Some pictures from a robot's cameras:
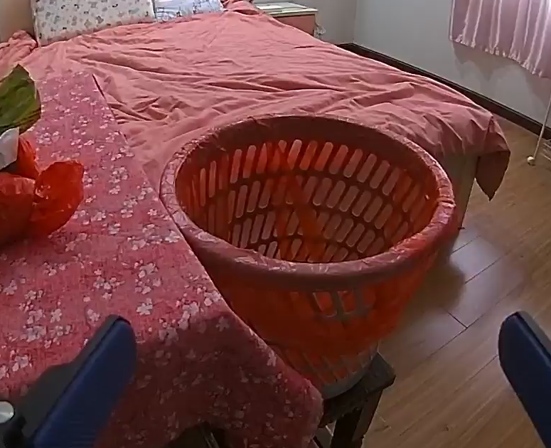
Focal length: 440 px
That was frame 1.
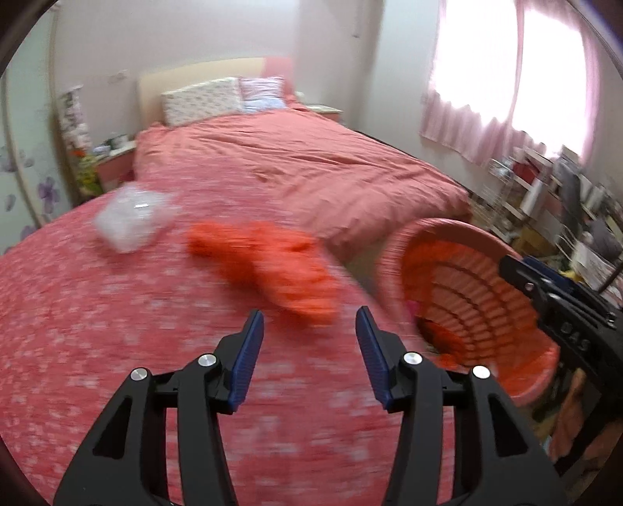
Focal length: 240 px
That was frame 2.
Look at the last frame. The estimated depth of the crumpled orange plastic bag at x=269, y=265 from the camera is 18 centimeters.
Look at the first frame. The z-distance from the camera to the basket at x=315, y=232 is 60 centimeters.
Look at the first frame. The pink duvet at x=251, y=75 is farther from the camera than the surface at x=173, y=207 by 104 centimeters.
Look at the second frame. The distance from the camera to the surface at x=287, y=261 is 20 centimeters.
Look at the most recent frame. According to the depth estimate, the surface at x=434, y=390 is 6 centimeters from the camera.
